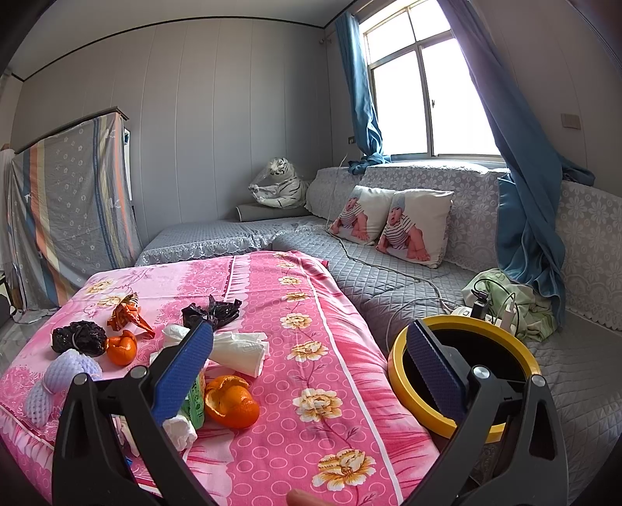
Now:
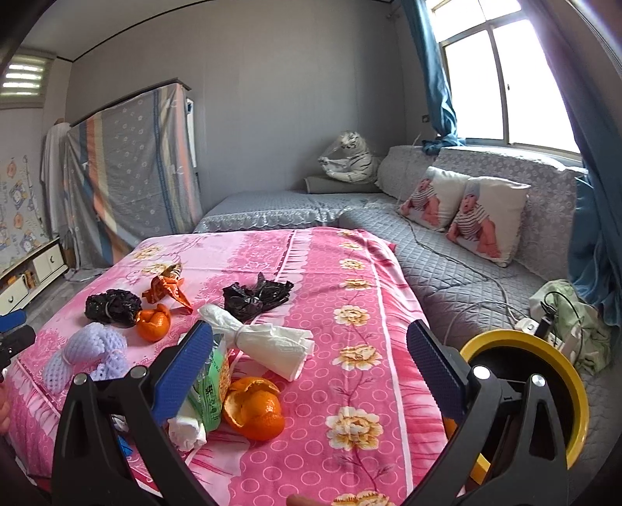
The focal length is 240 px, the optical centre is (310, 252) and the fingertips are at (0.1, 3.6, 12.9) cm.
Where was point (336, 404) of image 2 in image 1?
[298, 388]
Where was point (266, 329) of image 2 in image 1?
[228, 336]
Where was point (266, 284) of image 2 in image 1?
[217, 304]
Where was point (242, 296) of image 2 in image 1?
[200, 314]
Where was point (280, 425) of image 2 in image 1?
[256, 410]
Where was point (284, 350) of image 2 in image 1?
[246, 350]
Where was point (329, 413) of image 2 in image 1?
[294, 396]
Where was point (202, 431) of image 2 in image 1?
[192, 427]
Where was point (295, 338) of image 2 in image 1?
[253, 339]
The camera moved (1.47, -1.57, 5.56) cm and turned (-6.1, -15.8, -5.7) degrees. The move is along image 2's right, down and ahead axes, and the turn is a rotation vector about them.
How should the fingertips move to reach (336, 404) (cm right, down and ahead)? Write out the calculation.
In image 1: (298, 388)
Lens distortion: too large to triangulate
Depth by eye ≈ 19.2 cm
Right of the camera ≈ 2.4 cm
Down from the camera ≈ 14.2 cm
From the fingertips = (right, down, depth) - fingertips = (2.4, 14.2, 19.2) - (0.1, 3.6, 12.9) = (2.3, 10.6, 6.3) cm
Would closing now pinch that exact spot? no
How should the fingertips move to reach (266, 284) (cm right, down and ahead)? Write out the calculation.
In image 1: (217, 304)
Lens distortion: too large to triangulate
Depth by eye ≈ 38.3 cm
Right of the camera ≈ -7.2 cm
Down from the camera ≈ 5.1 cm
From the fingertips = (right, down, depth) - fingertips = (-7.2, 5.1, 38.3) - (0.1, 3.6, 12.9) = (-7.3, 1.5, 25.4) cm
Would closing now pinch that exact spot? no
